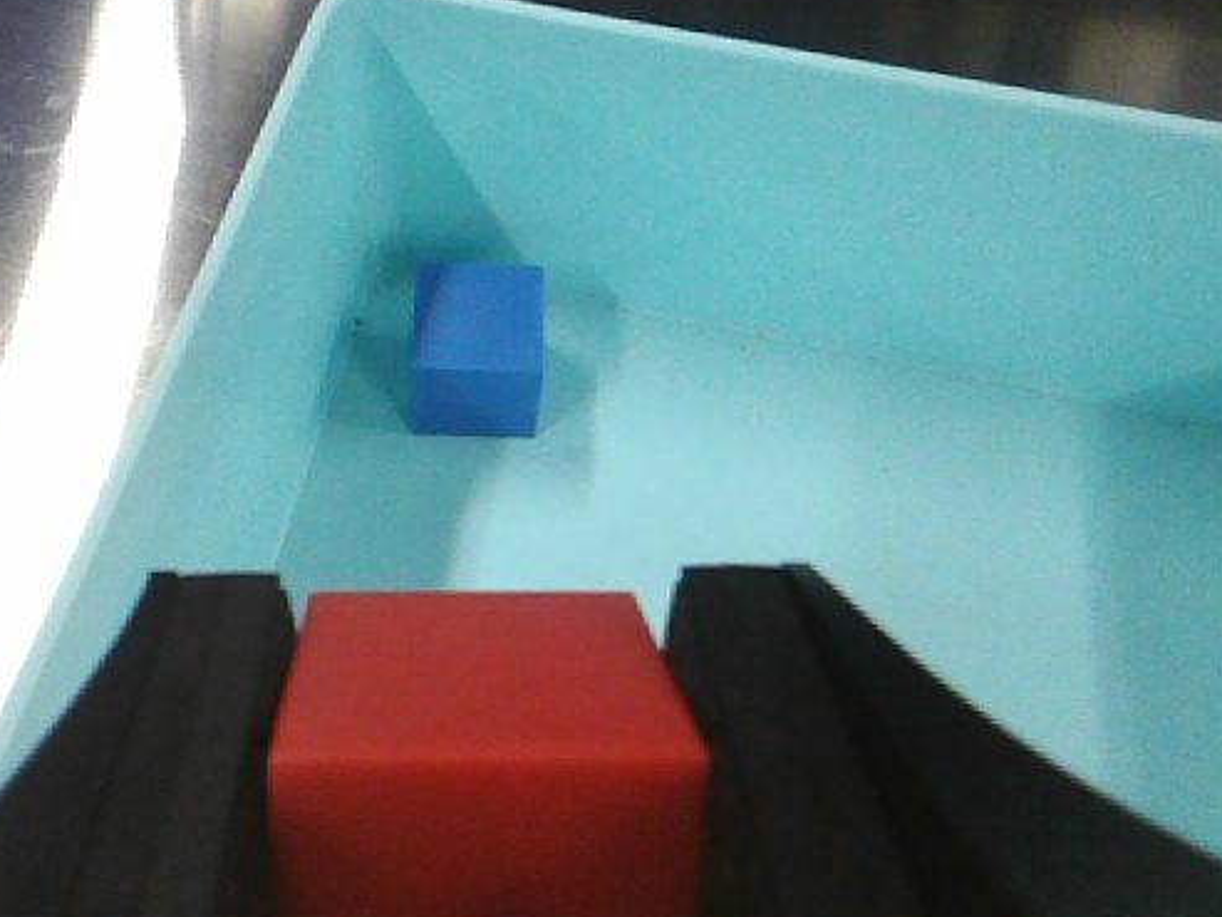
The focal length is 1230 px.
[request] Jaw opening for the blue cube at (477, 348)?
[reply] 3.6 centimetres
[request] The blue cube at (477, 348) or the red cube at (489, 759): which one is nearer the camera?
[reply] The red cube
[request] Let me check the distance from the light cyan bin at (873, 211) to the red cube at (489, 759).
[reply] 26.0 centimetres
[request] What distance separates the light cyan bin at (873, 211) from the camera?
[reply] 32.3 centimetres
